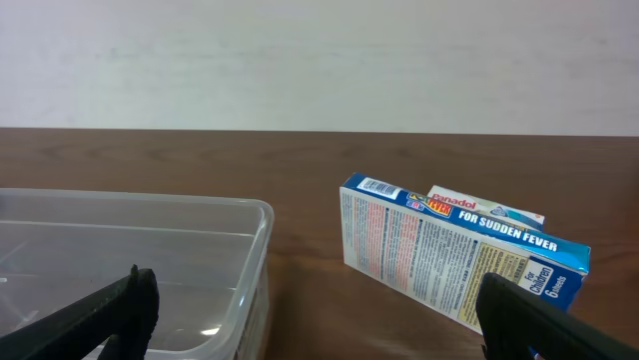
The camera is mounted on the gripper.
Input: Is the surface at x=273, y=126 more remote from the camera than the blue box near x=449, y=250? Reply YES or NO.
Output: YES.
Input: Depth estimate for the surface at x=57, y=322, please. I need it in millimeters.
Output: ~63 millimeters.
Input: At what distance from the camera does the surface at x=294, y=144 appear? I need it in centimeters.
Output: ~58.0 centimeters.
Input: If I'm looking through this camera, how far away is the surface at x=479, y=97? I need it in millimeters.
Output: ~553 millimeters.
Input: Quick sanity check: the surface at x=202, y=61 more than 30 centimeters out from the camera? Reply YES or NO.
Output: YES.
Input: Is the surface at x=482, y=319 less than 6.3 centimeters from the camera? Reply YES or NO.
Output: NO.
